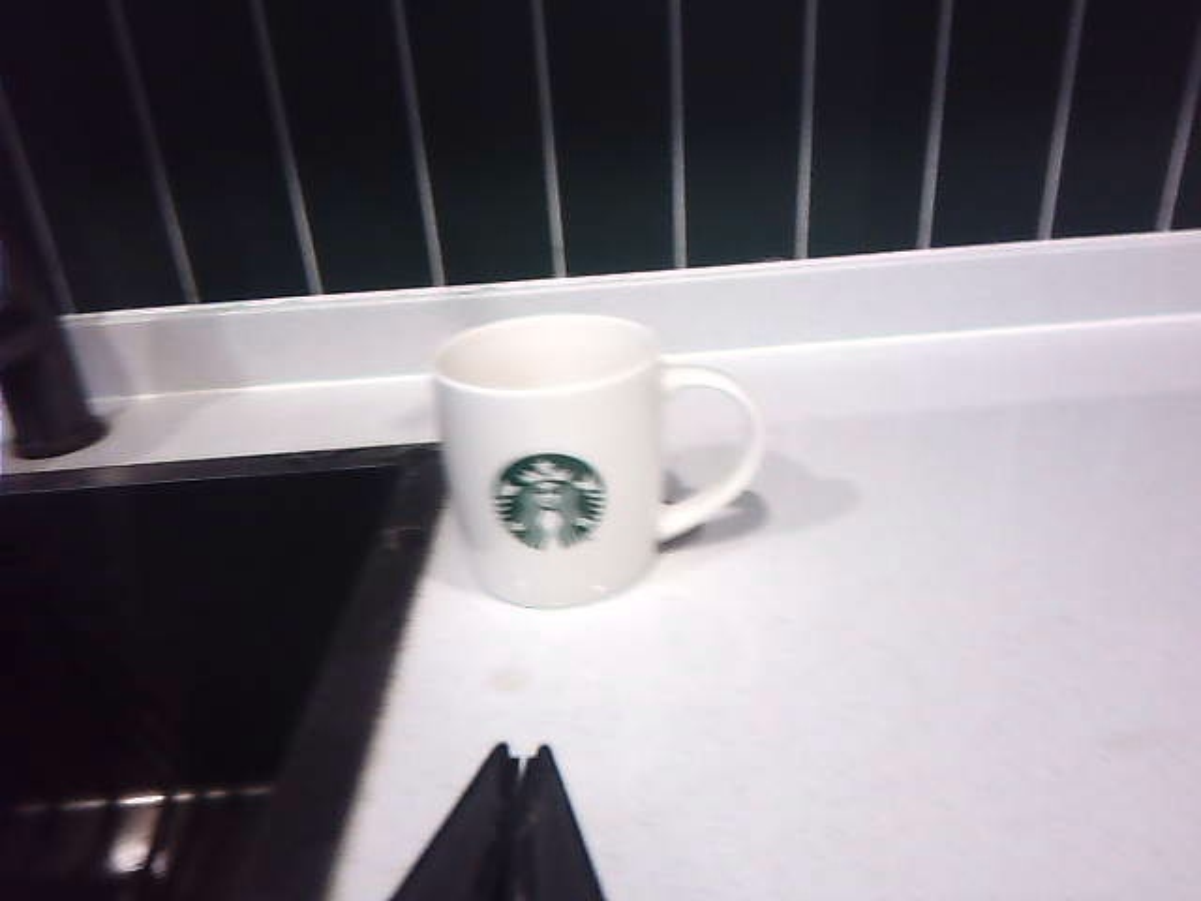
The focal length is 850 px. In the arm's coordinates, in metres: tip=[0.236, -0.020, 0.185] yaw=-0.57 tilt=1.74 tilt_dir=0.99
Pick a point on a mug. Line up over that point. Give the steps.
Mug: pixel (552, 458)
Going straight down, the gripper lands: below the picture
Error right in the picture ≈ -0.019 m
Error up in the picture ≈ 0.193 m
Picture right, in the arm's axes = (cos(yaw), sin(yaw)) = (cos(-0.57), sin(-0.57)) = (0.842, -0.540)
Picture up, in the arm's axes = (-sin(yaw), cos(yaw)) = (0.540, 0.842)
Move = error right × picture right + error up × picture up = -0.019 × (0.842, -0.540) + 0.193 × (0.540, 0.842) = (0.088, 0.173) m
Target = tip + move = (0.236, -0.020) + (0.088, 0.173) = (0.324, 0.153) m
Distance to move = √(0.088² + 0.173²) = 0.194 m
Already lined up (within 0.02 m)? 0.194 ≥ 0.02, so no
